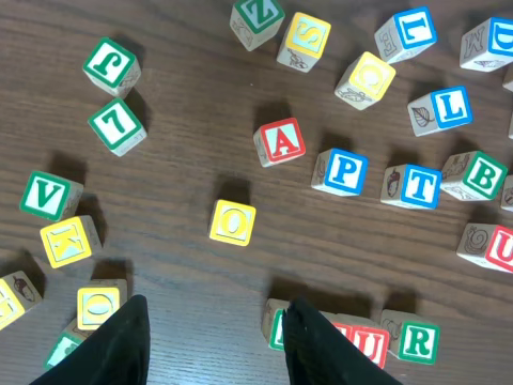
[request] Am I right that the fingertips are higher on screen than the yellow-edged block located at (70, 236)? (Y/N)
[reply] N
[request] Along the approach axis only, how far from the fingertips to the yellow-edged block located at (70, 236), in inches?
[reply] 5.4
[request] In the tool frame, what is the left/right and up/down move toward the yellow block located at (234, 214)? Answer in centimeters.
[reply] right 1.6 / down 5.5
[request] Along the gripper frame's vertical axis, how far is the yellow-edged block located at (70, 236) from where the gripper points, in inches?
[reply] down 2.6
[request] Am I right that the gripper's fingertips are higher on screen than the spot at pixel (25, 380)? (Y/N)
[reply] Y
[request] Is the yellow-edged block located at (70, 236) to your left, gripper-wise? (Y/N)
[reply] Y
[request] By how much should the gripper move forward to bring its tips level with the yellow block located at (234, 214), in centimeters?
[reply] 15.4
